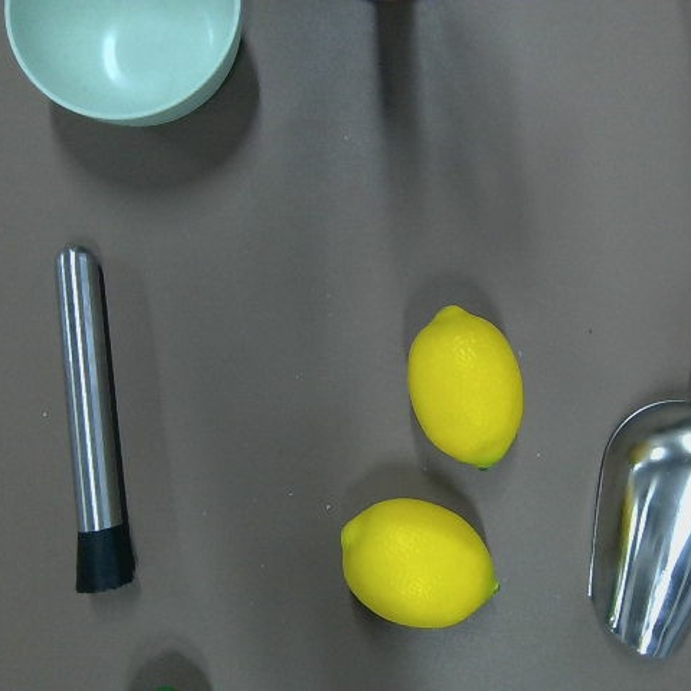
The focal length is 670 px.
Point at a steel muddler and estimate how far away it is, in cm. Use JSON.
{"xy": [89, 409], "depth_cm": 40.0}
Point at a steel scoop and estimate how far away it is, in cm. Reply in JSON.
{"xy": [678, 533], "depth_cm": 38.3}
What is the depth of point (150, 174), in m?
0.426
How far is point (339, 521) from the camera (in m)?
0.412
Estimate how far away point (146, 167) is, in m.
0.426
